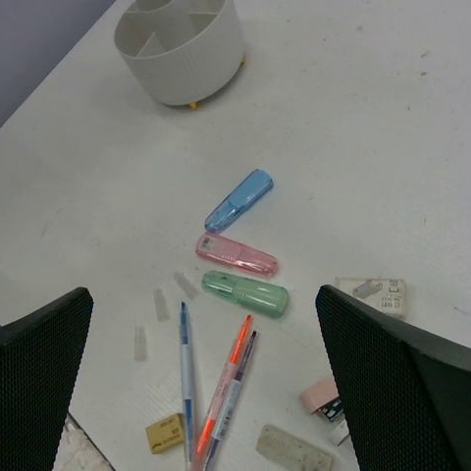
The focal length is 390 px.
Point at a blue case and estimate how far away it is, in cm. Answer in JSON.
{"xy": [238, 199], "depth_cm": 39.8}
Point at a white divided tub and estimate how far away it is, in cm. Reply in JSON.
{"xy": [180, 44], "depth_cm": 45.1}
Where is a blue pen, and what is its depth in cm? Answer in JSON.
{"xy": [185, 363], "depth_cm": 34.5}
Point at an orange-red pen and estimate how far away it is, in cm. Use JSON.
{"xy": [221, 392], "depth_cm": 32.6}
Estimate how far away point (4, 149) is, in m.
0.619
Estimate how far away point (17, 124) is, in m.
0.639
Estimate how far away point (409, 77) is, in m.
0.404
